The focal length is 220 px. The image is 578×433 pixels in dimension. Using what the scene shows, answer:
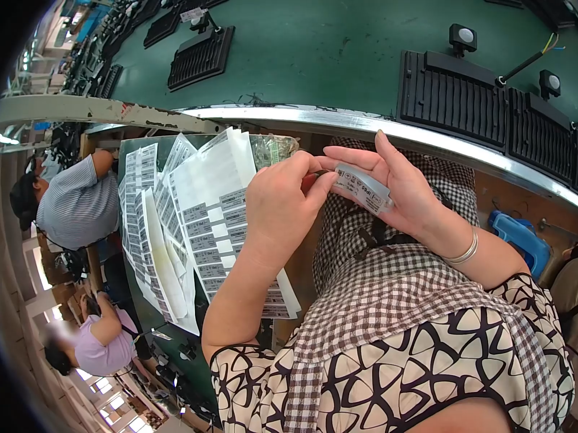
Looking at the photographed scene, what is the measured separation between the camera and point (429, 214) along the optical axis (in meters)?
0.20

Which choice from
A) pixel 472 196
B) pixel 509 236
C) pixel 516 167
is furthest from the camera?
pixel 509 236

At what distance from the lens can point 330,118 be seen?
11.87 inches

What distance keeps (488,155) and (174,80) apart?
640 mm

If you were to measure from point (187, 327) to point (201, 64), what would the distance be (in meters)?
0.58

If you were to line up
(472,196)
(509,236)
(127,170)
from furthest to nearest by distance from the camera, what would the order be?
(509,236) → (127,170) → (472,196)

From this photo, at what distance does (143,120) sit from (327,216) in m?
0.41

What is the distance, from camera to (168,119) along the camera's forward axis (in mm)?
314

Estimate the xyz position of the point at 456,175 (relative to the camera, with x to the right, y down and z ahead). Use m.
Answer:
(0.419, -0.106, 0.436)

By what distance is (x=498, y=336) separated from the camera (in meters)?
0.10

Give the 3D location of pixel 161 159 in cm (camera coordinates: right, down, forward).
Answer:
(-28.6, -12.3, 42.1)

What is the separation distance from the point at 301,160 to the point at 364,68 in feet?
0.68

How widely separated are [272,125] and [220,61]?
19.0cm

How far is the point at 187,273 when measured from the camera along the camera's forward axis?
1.426 ft

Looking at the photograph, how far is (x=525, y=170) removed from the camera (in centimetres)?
18.6

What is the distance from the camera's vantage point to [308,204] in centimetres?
22.5

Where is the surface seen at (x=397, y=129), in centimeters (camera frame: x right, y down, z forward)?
(14.9, -12.4, 26.6)

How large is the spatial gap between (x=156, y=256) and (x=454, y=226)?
1.848ft

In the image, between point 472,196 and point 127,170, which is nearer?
point 472,196

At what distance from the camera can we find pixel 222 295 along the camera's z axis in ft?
0.88

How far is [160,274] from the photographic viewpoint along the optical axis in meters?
0.45

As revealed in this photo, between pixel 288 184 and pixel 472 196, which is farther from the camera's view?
pixel 472 196

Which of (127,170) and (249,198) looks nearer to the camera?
(249,198)
